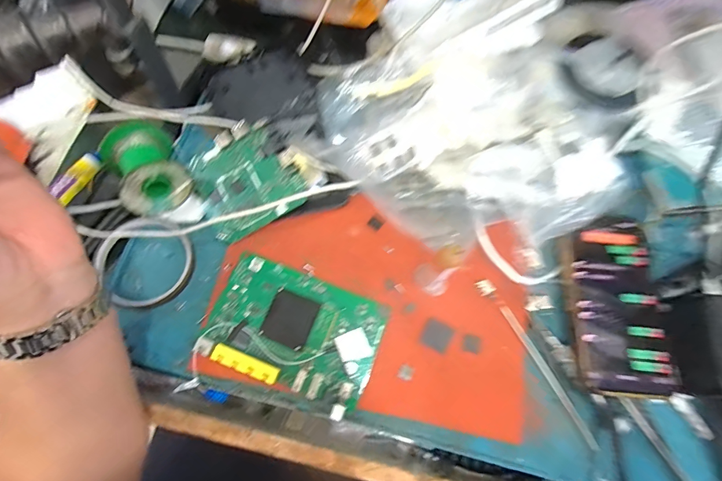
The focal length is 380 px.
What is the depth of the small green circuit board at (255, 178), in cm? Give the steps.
Edges: (214, 232), (306, 180)
Actual span parallel to the image plane ≈ 10.3 cm
Apparent span = √((306 - 214)² + (232 - 180)²) = 106 px
Depth = focal length · actual span / apparent span = 380 · 10.3 / 106 = 36.9 cm
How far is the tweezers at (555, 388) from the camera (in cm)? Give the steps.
Edges: (503, 306), (597, 450)
Actual span parallel to the image plane ≈ 14.9 cm
Apparent span = √((597 - 503)² + (450 - 306)²) = 172 px
Depth = focal length · actual span / apparent span = 380 · 14.9 / 172 = 32.9 cm
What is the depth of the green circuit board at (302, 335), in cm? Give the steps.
Edges: (209, 312), (371, 374)
Actual span parallel to the image plane ≈ 15.1 cm
Apparent span = √((371 - 209)² + (374 - 312)²) = 173 px
Depth = focal length · actual span / apparent span = 380 · 15.1 / 173 = 33.2 cm
